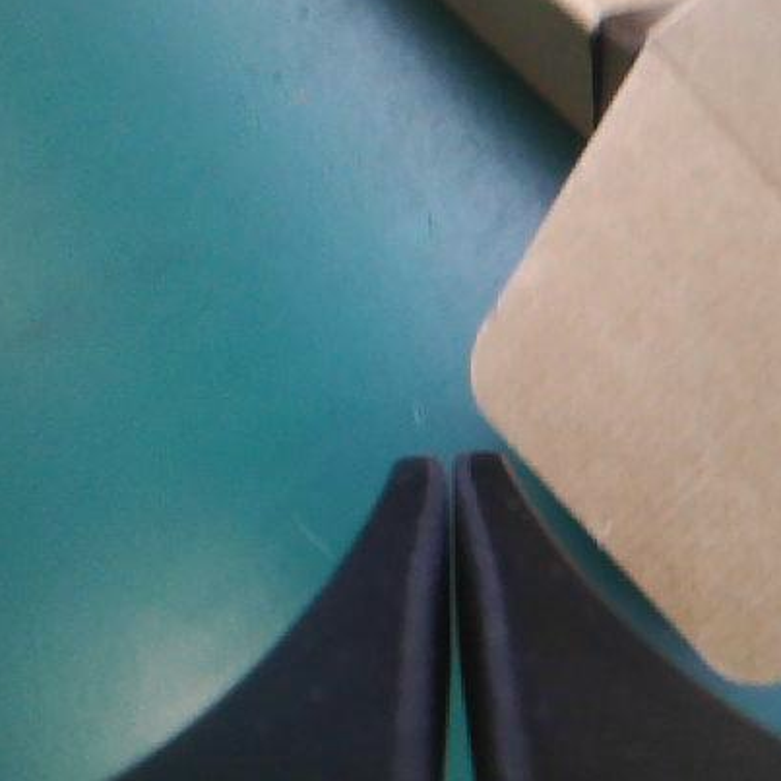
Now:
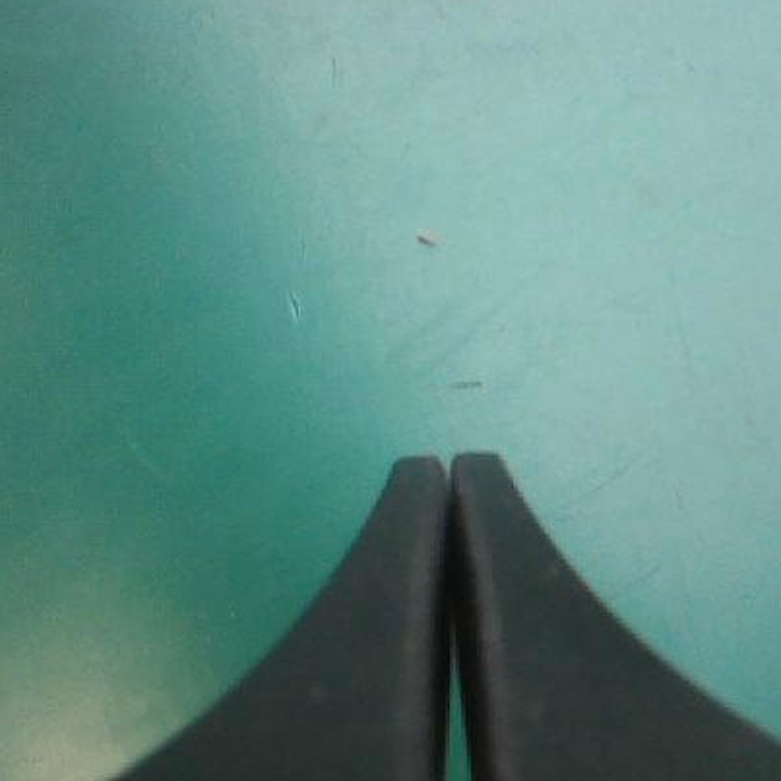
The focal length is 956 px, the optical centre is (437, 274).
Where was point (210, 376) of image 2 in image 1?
[356, 473]
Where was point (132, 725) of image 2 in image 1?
hidden
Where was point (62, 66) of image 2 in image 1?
[219, 237]
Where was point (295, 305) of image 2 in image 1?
[415, 412]
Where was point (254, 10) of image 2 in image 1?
[361, 179]
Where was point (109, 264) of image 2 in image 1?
[271, 390]
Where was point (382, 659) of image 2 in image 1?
on the gripper
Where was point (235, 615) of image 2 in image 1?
hidden
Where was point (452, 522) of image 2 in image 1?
on the gripper
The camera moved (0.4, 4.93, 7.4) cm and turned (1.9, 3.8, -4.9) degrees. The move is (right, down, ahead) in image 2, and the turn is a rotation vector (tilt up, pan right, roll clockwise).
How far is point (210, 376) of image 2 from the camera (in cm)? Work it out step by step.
Same point in image 1: (356, 473)
Lens distortion: small
Corrected for the turn = (356, 473) rotated by (-1.9, -3.8, 4.9) degrees = (273, 498)
Shift in y = 498 - 376 = 122 px
Pixels from centre = 498 - 274 = 224 px
Depth = (focal length * move down - pixels from centre * move ahead) / shift = (956 * 4.93 - 224 * 7.4) / 122 = (4713.08 - 1657.6) / 122 = 3055.48 / 122 = 25.0 cm
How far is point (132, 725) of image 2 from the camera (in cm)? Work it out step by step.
Same point in image 1: hidden, so can't triangulate
Depth ~ 23.5 cm
